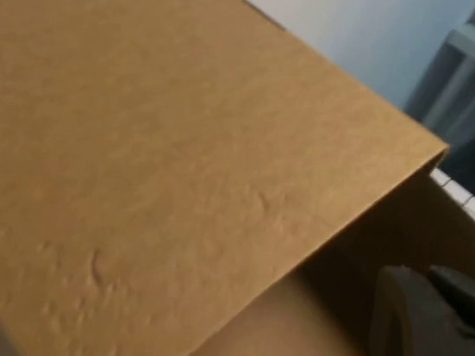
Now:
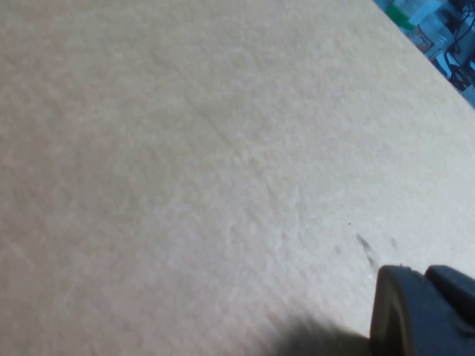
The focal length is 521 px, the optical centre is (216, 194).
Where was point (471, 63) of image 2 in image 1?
out of view
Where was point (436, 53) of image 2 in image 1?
out of view
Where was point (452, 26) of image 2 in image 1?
out of view
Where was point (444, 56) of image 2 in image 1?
out of view
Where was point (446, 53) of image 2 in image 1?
out of view
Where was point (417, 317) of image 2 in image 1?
on the gripper
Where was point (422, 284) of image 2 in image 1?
on the gripper
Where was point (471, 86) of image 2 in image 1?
out of view
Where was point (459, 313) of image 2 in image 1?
on the gripper
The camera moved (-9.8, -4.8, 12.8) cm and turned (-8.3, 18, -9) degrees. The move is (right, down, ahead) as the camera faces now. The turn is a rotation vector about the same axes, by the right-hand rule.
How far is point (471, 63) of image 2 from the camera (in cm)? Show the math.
Match in image 1: out of view, so can't triangulate
Depth ≈ 114.2 cm
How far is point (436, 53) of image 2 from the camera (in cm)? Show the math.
Match in image 1: out of view, so can't triangulate
Depth ≈ 113.4 cm
